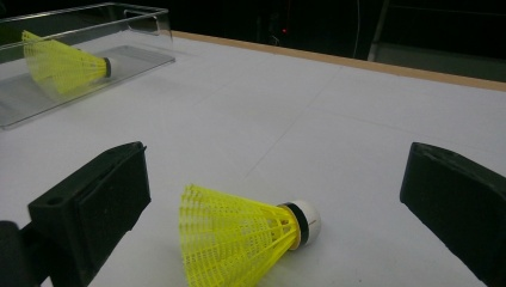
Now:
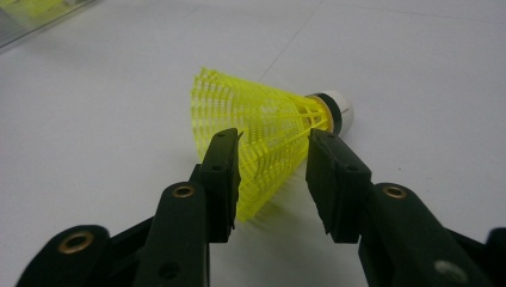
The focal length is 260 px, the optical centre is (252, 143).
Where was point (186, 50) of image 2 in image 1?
[187, 139]
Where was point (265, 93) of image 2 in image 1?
[240, 209]
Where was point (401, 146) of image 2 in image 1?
[363, 257]
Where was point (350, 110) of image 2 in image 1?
[317, 221]
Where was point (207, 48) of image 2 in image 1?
[205, 139]
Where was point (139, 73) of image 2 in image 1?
hidden
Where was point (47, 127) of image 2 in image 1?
hidden
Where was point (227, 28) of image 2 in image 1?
[225, 121]
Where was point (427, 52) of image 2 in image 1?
[394, 164]
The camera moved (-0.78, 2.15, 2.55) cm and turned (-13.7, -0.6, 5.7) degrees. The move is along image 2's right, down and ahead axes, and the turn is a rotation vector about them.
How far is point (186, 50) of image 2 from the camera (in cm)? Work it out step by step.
Same point in image 1: (187, 139)
Lens distortion: small
Corrected for the turn = (187, 139) rotated by (13.7, 0.6, -5.7) degrees = (185, 82)
Disparity in y = 82 - 50 = 32 px
Pixels from centre = 82 - 143 = -61 px
Depth = (focal length · move down - pixels from centre · move ahead) / disparity = (260 · 2.15 - (-61) · 2.55) / 32 = (559 - (-155.55)) / 32 = 714.55 / 32 = 22.3 cm
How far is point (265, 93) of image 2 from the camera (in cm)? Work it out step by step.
Same point in image 1: (240, 209)
Lens distortion: small
Corrected for the turn = (240, 209) rotated by (13.7, 0.6, -5.7) degrees = (246, 146)
Disparity in y = 146 - 93 = 53 px
Pixels from centre = 146 - 143 = 3 px
Depth = (focal length · move down - pixels from centre · move ahead) / disparity = (260 · 2.15 - 3 · 2.55) / 53 = (559 - 7.65) / 53 = 551.35 / 53 = 10.4 cm
